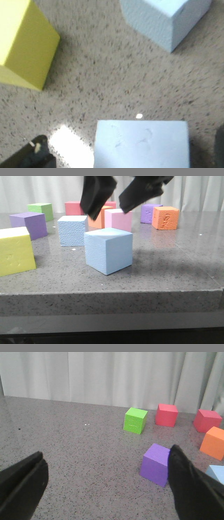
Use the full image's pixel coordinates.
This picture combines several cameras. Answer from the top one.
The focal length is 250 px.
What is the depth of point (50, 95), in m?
0.24
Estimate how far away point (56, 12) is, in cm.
27.4
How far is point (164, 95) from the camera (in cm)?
22.6
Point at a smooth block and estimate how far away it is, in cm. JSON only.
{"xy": [142, 165], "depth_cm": 15.0}
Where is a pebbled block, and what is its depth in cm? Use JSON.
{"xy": [167, 0], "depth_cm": 18.8}
